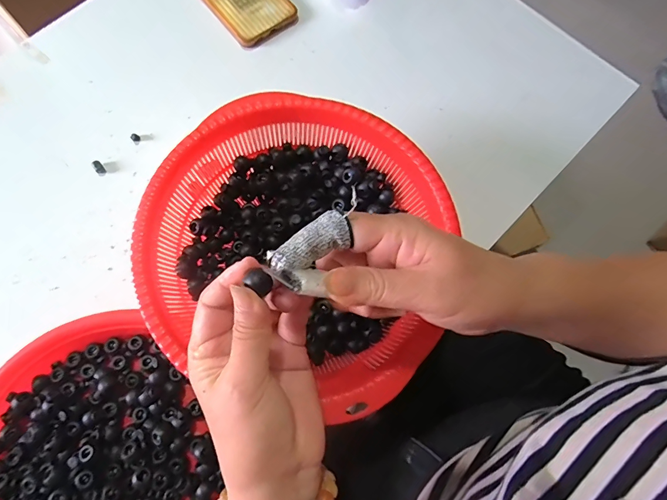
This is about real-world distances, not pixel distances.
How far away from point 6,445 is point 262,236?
0.263 metres

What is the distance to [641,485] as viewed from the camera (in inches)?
7.33

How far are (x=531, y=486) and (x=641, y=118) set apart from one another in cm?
123.2

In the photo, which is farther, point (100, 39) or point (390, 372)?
point (100, 39)

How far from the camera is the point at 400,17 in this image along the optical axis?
1.575 feet

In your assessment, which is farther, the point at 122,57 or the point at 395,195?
the point at 122,57

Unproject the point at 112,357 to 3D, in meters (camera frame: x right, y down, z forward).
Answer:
(-0.192, 0.093, 0.313)

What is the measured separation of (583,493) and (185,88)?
1.490 feet

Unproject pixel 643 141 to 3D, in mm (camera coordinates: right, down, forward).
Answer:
(858, -304, 1149)

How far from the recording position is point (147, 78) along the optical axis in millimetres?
399

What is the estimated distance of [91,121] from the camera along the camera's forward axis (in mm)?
376

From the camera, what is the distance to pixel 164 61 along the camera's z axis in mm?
408

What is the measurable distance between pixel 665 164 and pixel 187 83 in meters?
1.358

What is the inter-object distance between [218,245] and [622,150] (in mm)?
1320

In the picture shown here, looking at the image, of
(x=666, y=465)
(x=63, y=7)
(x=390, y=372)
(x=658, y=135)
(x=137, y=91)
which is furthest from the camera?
(x=658, y=135)

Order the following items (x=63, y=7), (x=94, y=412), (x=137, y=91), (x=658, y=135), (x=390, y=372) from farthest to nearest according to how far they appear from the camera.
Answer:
(x=658, y=135), (x=63, y=7), (x=137, y=91), (x=94, y=412), (x=390, y=372)

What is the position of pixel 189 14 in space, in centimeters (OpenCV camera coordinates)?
(-16.6, -26.9, 42.4)

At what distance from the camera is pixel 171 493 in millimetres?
287

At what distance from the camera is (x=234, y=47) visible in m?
0.420

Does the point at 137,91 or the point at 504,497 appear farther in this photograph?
the point at 137,91

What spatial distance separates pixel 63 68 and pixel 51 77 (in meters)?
0.015

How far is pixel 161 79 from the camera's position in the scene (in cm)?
40.0

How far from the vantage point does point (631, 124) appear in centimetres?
111.9
